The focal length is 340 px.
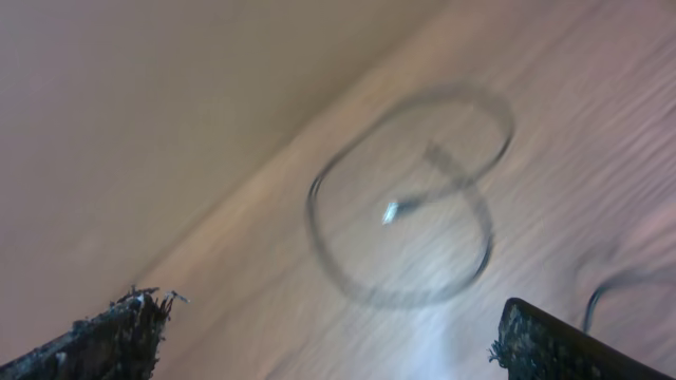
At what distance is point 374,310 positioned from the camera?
1.275ft

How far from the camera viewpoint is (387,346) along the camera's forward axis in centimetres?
37.1

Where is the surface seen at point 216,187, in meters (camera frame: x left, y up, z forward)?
(0.182, 0.002, 0.524)

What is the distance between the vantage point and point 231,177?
0.527m

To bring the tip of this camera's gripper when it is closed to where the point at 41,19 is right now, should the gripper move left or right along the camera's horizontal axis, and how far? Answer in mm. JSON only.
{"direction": "left", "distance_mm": 247}

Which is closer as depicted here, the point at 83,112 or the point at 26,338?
the point at 83,112

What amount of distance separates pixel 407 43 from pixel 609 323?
408 mm

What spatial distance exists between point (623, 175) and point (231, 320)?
482 mm

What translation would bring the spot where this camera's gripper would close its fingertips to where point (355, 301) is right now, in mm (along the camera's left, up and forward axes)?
(-24, -98, 307)

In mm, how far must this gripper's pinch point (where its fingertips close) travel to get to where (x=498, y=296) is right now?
308

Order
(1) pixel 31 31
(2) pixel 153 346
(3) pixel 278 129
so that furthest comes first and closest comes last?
(3) pixel 278 129 > (1) pixel 31 31 > (2) pixel 153 346

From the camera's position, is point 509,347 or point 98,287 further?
point 98,287

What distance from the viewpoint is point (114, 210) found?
0.456 metres

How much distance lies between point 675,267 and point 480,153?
0.647 ft

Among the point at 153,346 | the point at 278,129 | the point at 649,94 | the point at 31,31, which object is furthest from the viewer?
the point at 278,129

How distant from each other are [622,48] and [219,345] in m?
0.603

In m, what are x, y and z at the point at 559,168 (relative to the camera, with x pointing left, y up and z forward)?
(-0.238, 0.021, 0.360)

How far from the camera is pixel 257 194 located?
51.6 cm

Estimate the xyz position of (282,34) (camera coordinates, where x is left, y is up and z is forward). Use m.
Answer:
(0.063, 0.185, 0.410)

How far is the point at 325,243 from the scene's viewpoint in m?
0.443

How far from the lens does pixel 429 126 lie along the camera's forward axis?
0.438 metres

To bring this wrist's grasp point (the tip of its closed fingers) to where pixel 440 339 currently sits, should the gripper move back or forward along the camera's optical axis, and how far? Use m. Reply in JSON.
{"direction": "forward", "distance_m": 0.257}

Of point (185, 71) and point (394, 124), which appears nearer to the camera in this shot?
point (185, 71)

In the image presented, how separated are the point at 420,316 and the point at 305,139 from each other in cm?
29.0

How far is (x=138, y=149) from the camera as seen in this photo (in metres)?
0.414

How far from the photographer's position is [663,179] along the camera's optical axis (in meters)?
0.320

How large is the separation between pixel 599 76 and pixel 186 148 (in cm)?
49.8
